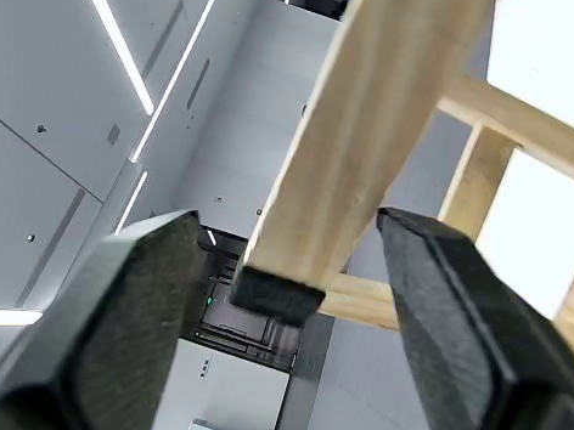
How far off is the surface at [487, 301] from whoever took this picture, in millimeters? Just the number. 57
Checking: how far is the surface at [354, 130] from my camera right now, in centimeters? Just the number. 10.2
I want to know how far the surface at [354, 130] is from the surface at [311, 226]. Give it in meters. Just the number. 0.032
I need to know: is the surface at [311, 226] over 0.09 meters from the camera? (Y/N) Y
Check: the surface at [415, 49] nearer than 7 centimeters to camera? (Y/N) N
